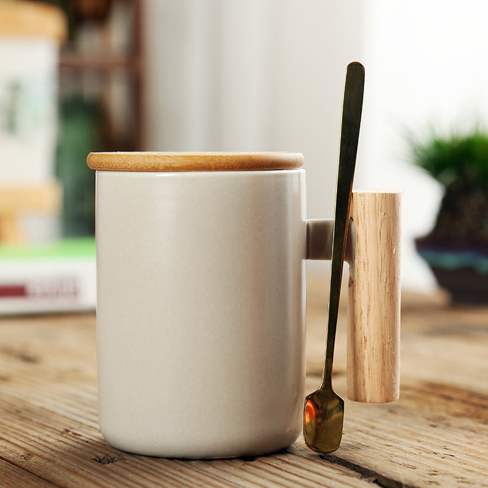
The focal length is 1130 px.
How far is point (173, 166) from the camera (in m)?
0.441
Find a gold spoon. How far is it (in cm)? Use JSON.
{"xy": [324, 398], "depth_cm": 45.7}
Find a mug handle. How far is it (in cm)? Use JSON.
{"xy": [369, 291], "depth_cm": 45.8}
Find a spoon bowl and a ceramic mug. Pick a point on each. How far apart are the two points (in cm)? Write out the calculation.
Spoon bowl: at (323, 420), depth ≈ 45.9 cm
Ceramic mug: at (200, 301), depth ≈ 44.6 cm
Offset across the image ≈ 7.0 cm
Depth offset = 45.9 − 44.6 = 1.3 cm
Straight-line distance = √(offset across the image² + depth offset²) = √(7.0² + 1.3²) = 7.1 cm
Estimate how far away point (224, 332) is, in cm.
44.8
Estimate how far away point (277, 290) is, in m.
0.457
